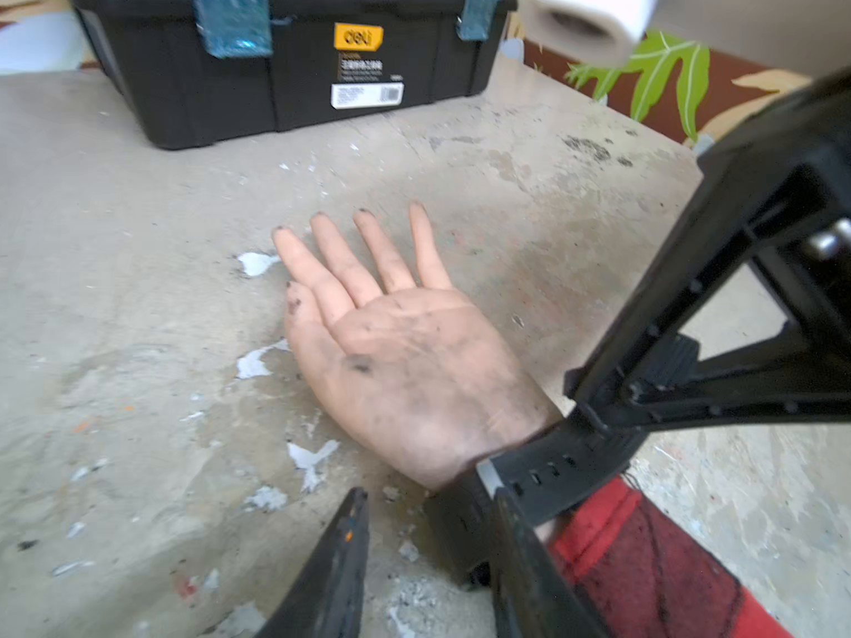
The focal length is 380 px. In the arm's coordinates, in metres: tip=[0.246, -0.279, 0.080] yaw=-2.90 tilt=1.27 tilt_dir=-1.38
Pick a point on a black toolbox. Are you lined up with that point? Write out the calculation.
Black toolbox: pixel (199, 100)
Where the gripper would land if lowered vertically: (403, 579)
Error right in the picture ~ -0.177 m
Error up in the picture ~ 0.273 m
Picture right, in the arm's axes = (cos(yaw), sin(yaw)) = (cos(-2.90), sin(-2.90)) = (-0.971, -0.239)
Picture up, in the arm's axes = (-sin(yaw), cos(yaw)) = (0.239, -0.971)
Move = error right * picture right + error up * picture up = -0.177 * (-0.971, -0.239) + 0.273 * (0.239, -0.971) = (0.237, -0.223) m
Goal = tip + move = (0.246, -0.279) + (0.237, -0.223) = (0.483, -0.502) m
Distance to move = sqrt(0.237**2 + (-0.223)**2) = 0.325 m
Lined up (within 0.02 m)? 0.325 >= 0.02, so no
